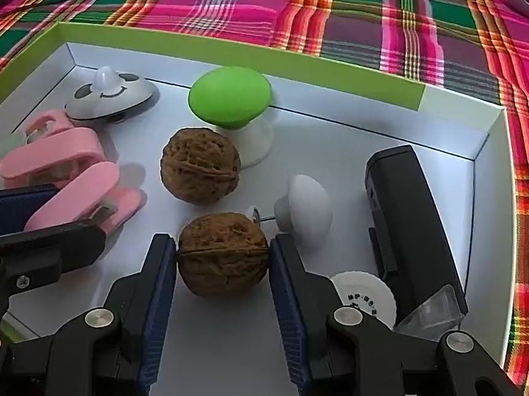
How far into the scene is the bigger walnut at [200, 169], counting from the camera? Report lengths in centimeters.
approximately 13.4 centimeters

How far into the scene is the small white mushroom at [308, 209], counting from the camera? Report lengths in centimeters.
approximately 11.9 centimeters

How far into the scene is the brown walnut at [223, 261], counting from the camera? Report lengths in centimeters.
approximately 10.9 centimeters

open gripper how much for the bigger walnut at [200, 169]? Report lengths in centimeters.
approximately 3.1 centimeters

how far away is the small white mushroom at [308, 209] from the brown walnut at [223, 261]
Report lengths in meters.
approximately 0.033 meters

